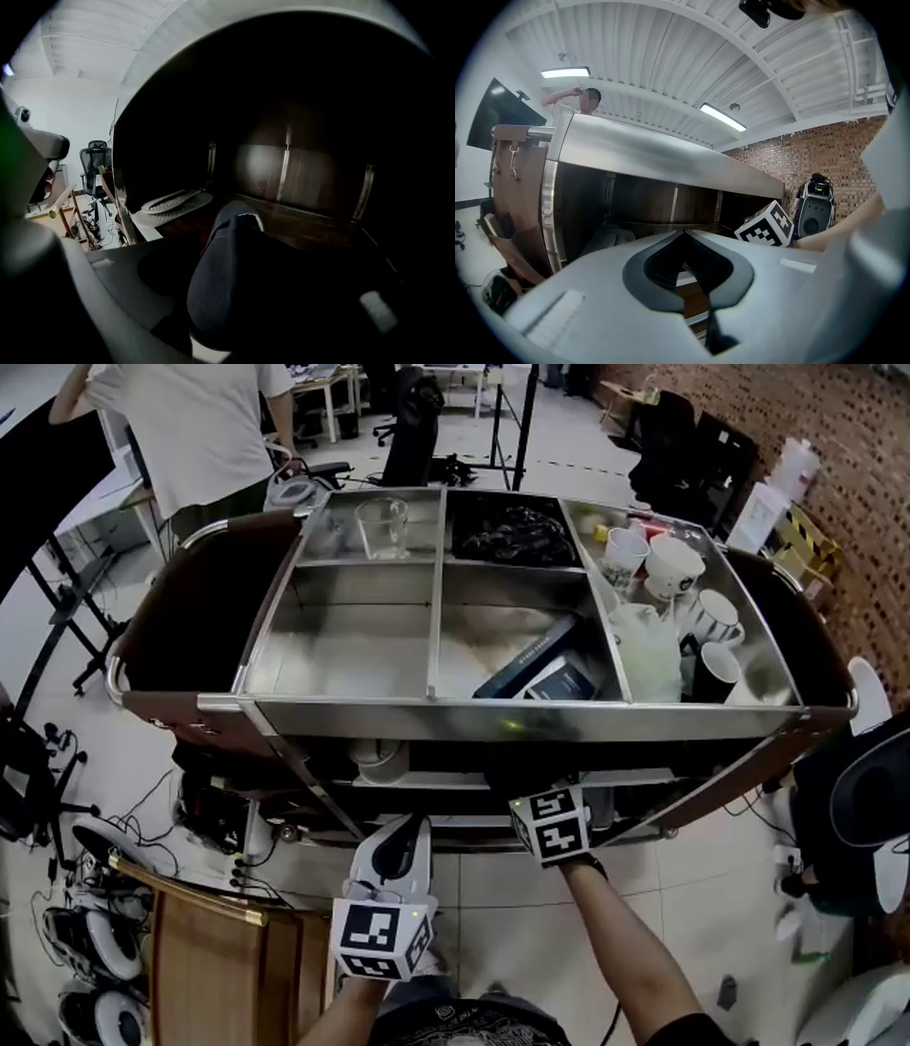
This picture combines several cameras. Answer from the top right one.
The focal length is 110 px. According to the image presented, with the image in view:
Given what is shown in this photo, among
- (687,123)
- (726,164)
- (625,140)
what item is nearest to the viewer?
(625,140)

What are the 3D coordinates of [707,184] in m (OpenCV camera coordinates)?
(0.046, 0.010, 0.193)

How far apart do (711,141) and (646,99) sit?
2.875 meters

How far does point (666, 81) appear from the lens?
1624mm

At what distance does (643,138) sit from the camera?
149 mm

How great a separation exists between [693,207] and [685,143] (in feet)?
1.830

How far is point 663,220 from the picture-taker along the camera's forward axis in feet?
1.926

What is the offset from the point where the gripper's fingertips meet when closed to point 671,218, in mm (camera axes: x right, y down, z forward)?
(-78, 180, 497)

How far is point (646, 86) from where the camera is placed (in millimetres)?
1768

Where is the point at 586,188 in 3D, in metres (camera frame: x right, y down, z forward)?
(-0.262, 0.026, 0.233)

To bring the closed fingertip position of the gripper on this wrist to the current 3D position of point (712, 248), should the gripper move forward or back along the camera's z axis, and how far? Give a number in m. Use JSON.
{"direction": "back", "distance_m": 0.036}

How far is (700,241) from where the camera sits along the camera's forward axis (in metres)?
0.087

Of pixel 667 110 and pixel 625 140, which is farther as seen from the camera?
pixel 667 110

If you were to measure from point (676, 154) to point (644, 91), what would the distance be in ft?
8.396

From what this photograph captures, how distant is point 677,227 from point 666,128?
364.2cm

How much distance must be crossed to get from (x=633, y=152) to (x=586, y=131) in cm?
7.9

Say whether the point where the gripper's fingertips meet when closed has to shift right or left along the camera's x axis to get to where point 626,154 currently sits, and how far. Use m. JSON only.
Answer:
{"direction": "left", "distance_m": 0.088}

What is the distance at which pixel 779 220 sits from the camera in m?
0.128

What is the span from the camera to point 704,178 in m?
0.189

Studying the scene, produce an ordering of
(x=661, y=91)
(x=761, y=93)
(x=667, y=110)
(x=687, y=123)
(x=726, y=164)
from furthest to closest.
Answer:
(x=687, y=123), (x=667, y=110), (x=661, y=91), (x=761, y=93), (x=726, y=164)

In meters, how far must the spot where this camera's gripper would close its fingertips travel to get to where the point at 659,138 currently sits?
0.131

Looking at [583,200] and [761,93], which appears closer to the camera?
[583,200]

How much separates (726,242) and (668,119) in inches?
136.54

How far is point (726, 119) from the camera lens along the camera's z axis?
1.918 meters

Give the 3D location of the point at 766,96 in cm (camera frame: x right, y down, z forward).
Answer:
(161.9, -159.7, 142.9)

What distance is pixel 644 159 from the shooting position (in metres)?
0.151

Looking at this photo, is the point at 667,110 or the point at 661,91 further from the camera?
the point at 667,110
